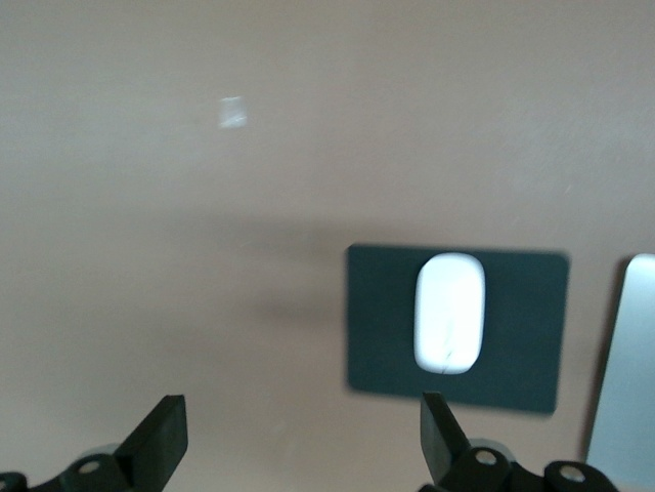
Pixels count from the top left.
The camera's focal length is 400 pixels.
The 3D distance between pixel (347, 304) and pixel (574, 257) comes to 0.215m.
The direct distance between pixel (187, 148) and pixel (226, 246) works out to 0.113m.
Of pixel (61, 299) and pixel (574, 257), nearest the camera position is pixel (574, 257).
